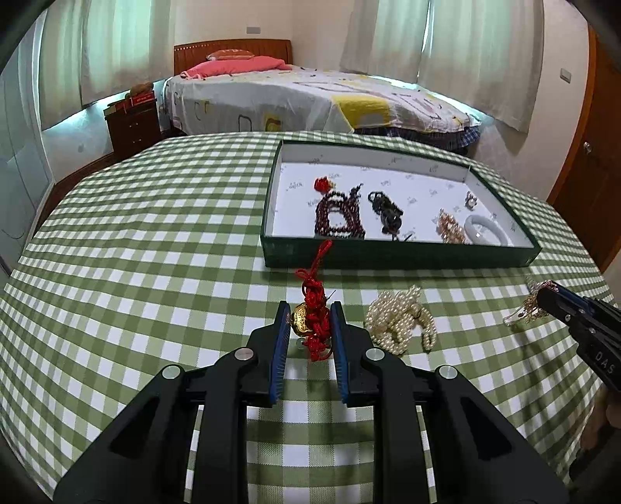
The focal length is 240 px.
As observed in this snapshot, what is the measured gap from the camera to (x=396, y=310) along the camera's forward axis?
0.508 feet

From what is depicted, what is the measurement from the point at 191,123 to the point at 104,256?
1.344 m

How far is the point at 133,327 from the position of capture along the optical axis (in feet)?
0.456

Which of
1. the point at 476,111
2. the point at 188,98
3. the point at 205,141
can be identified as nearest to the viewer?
the point at 205,141

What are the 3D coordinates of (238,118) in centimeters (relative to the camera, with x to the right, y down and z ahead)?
(-26.9, -49.2, 76.7)

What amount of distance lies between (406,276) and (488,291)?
97 millimetres

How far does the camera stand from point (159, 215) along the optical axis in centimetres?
23.3

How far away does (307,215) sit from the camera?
0.799 ft

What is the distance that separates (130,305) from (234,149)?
0.304 meters

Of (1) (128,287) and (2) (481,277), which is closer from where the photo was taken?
(1) (128,287)

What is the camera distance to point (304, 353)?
0.475 ft

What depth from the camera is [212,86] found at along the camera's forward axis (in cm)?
86.2

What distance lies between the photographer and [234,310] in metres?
0.163

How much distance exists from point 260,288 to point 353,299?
72 millimetres

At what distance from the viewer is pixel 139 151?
149.6cm

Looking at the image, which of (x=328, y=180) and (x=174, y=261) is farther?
(x=328, y=180)

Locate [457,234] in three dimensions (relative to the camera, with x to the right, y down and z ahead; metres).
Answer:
(0.161, -0.017, 0.228)
